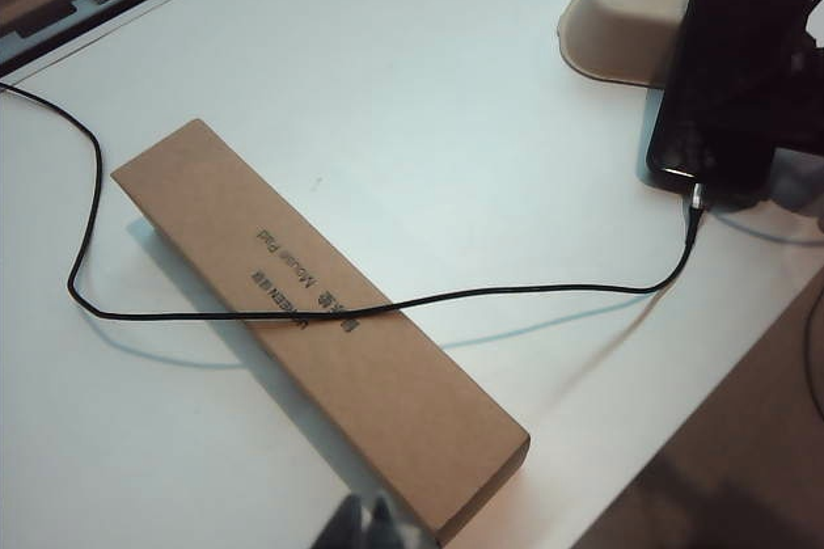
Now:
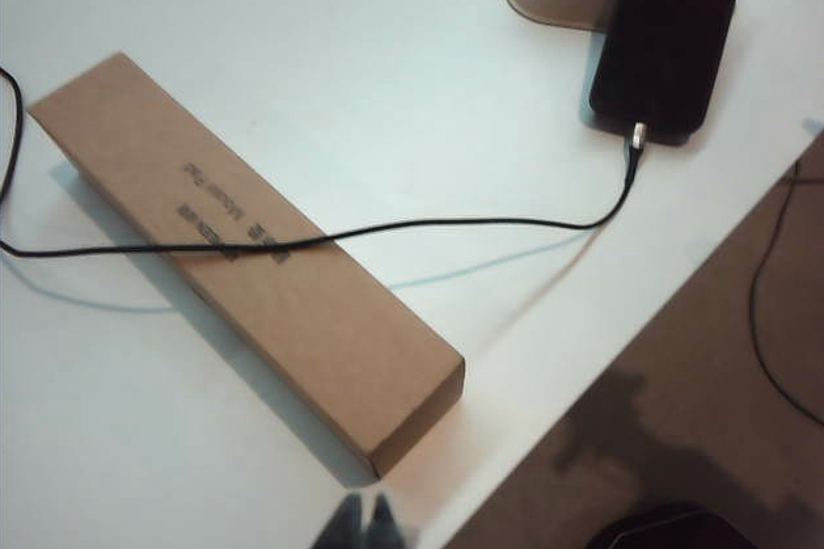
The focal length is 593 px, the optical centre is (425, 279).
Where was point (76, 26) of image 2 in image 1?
[151, 86]
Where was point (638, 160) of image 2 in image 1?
[699, 220]
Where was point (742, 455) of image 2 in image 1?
[796, 502]
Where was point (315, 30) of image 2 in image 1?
[376, 89]
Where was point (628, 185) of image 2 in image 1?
[689, 246]
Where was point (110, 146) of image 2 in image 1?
[189, 213]
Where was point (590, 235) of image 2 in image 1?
[652, 297]
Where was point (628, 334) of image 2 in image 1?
[692, 403]
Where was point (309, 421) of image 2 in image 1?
[371, 484]
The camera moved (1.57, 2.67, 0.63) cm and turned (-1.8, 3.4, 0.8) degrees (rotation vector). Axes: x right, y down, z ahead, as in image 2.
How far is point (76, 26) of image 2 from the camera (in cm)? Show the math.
Match in image 1: (151, 86)
Lens distortion: small
With the camera's turn undone = (151, 86) rotated by (1.8, -3.4, -0.8) degrees = (101, 63)
Disparity in y = 63 - 26 = 37 px
Pixels from centre = 63 - 279 = -216 px
Depth = (focal length * move down - pixels from centre * move ahead) / disparity = (593 * 2.67 - (-216) * 0.63) / 37 = (1583.31 - (-136.08)) / 37 = 1719.39 / 37 = 46.5 cm
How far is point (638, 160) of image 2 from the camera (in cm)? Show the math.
Match in image 1: (699, 220)
Lens distortion: small
With the camera's turn undone = (699, 220) rotated by (1.8, -3.4, -0.8) degrees = (657, 199)
Disparity in y = 199 - 160 = 39 px
Pixels from centre = 199 - 279 = -80 px
Depth = (focal length * move down - pixels from centre * move ahead) / disparity = (593 * 2.67 - (-80) * 0.63) / 39 = (1583.31 - (-50.4)) / 39 = 1633.71 / 39 = 41.9 cm
